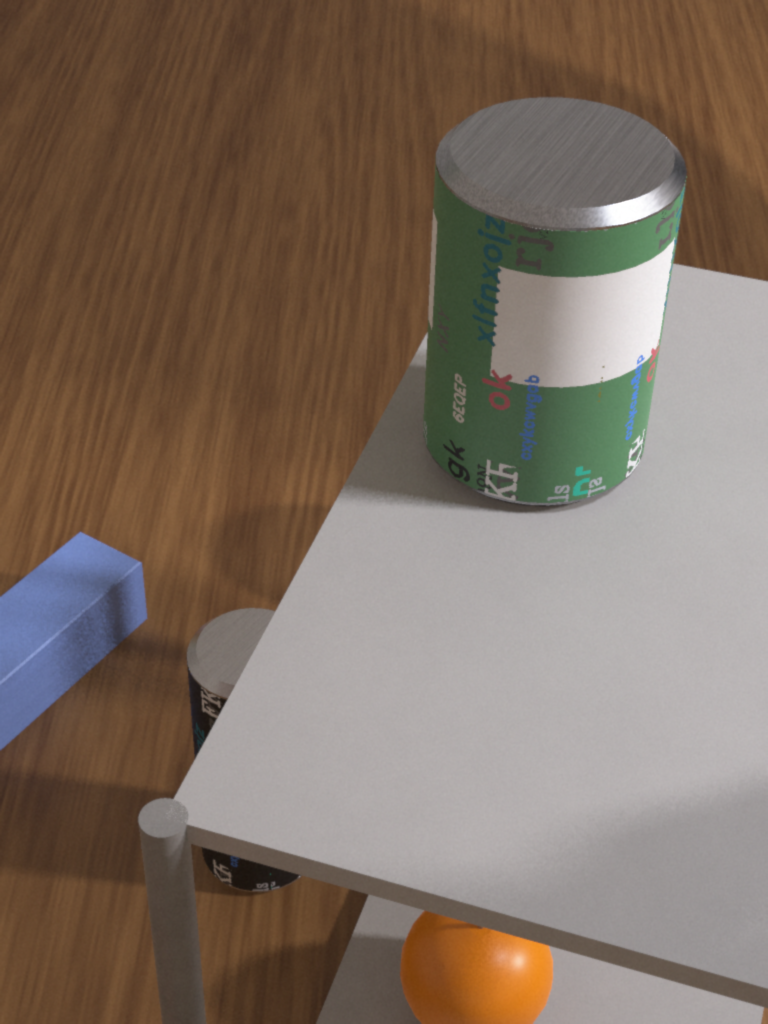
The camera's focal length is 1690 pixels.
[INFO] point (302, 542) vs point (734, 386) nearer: point (734, 386)
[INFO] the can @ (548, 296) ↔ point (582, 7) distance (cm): 106.8
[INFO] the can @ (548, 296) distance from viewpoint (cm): 48.6
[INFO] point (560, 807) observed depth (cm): 45.0
